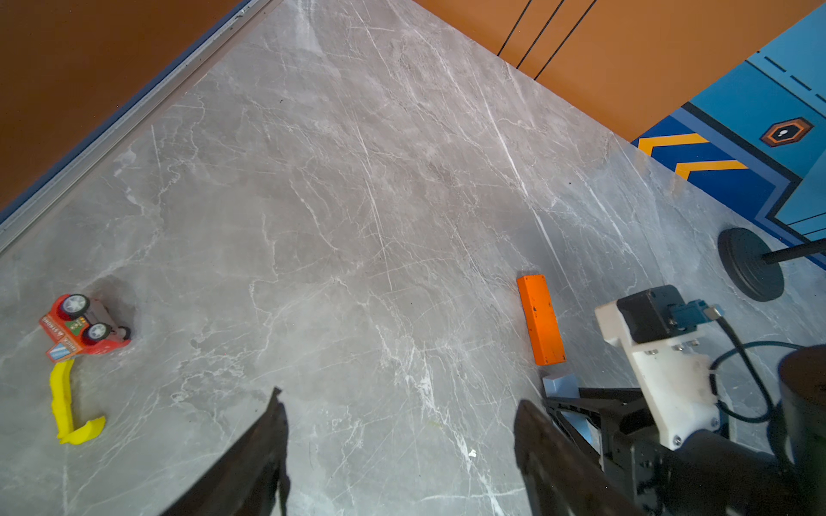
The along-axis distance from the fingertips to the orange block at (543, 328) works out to eighteen centimetres.
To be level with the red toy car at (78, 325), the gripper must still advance nine centimetres.
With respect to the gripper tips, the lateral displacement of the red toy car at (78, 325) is twenty-two centimetres left.
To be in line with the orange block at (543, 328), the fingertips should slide fifteen centimetres right.
